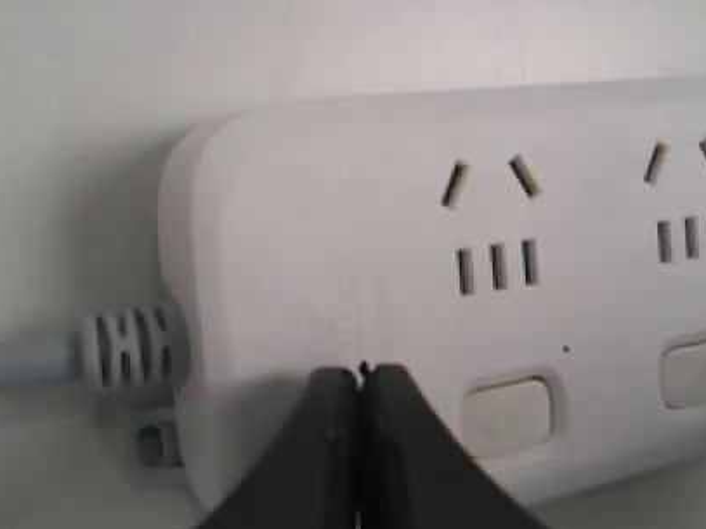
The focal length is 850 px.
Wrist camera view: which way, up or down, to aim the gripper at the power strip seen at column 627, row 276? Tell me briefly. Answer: I'd say up.
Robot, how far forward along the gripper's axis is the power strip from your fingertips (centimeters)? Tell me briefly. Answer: Looks like 3.9 centimetres.
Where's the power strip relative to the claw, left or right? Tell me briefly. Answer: Pretty sure it's right.
